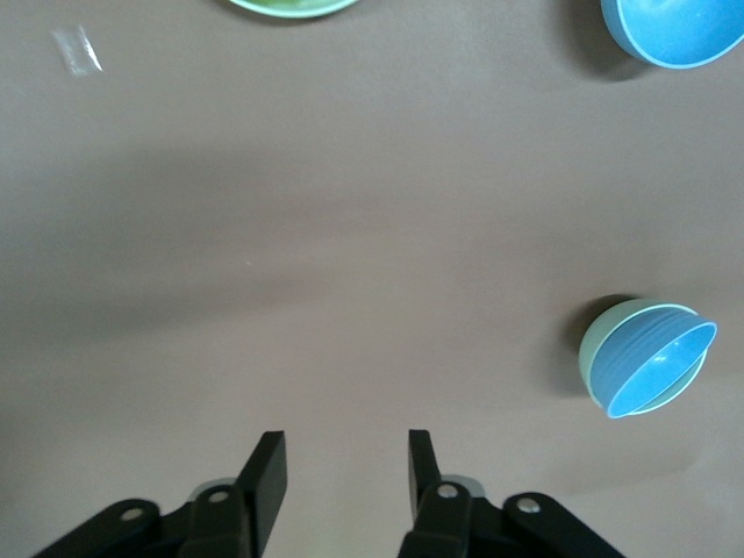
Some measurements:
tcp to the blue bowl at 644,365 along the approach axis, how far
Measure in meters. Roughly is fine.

0.24

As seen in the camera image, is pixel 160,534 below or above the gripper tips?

below

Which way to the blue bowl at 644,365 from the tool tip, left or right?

right

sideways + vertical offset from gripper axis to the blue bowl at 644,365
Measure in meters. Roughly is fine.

right by 0.25, then down by 0.03

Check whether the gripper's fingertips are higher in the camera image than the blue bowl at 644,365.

no

